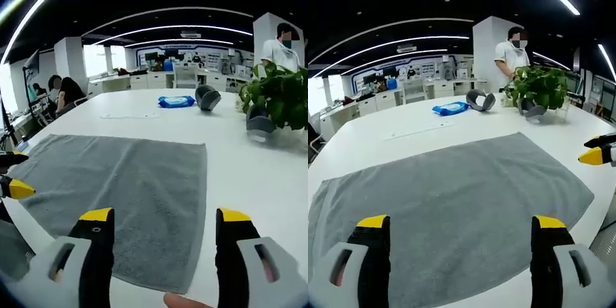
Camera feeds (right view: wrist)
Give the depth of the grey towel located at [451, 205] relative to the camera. Around 226 millimetres.
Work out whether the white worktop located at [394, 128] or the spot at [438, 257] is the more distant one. The more distant is the white worktop located at [394, 128].
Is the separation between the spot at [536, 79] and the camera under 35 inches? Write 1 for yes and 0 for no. 1
